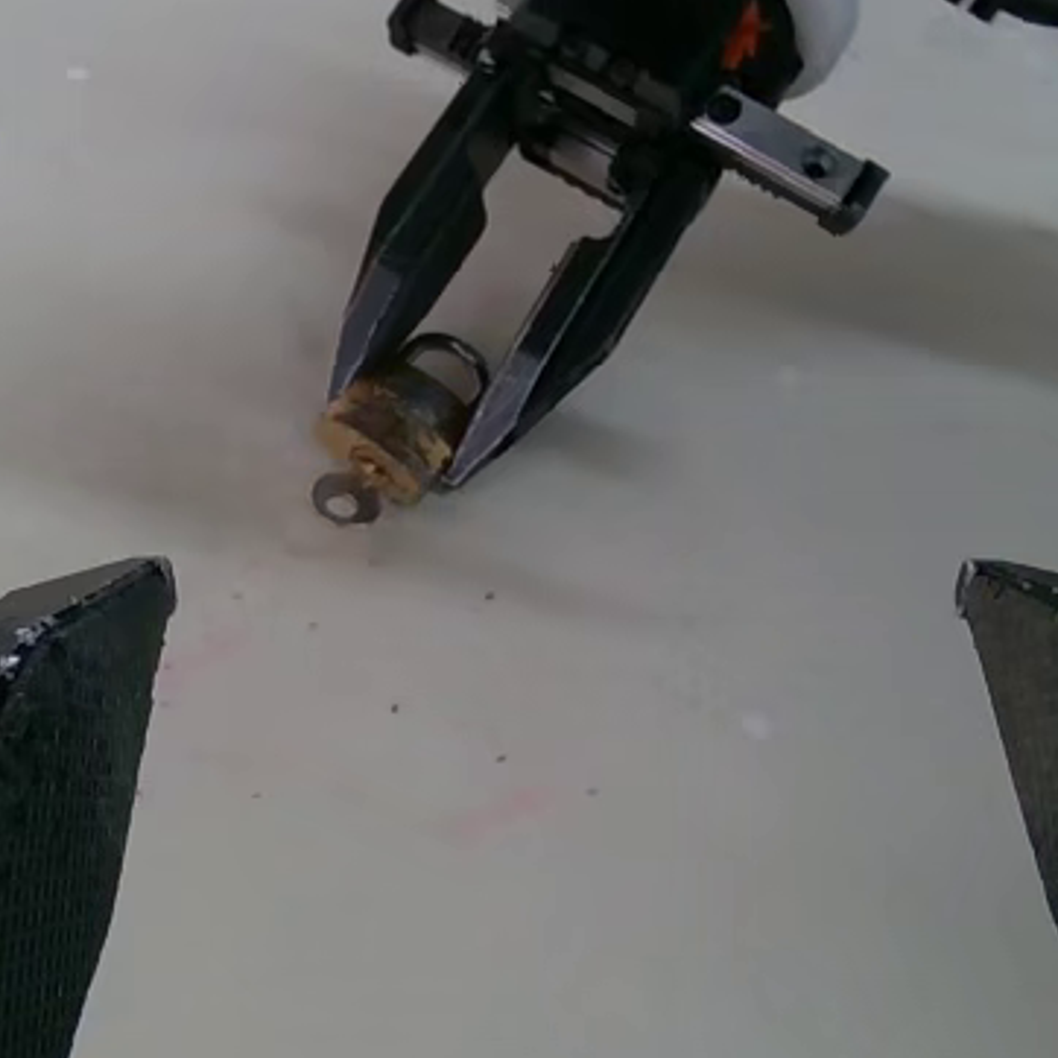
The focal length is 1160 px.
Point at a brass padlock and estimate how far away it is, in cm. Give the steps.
Pixel: (393, 425)
Edges: (351, 385), (440, 473)
Apparent span = sqrt((440 - 351)**2 + (473 - 385)**2) = 125 px
True span ~ 2.4 cm
Distance = focal length * true span / apparent span = 1160 * 2.4 / 125 = 22.3 cm
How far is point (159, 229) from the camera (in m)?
0.242
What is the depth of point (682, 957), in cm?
16.2
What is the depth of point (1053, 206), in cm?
33.9
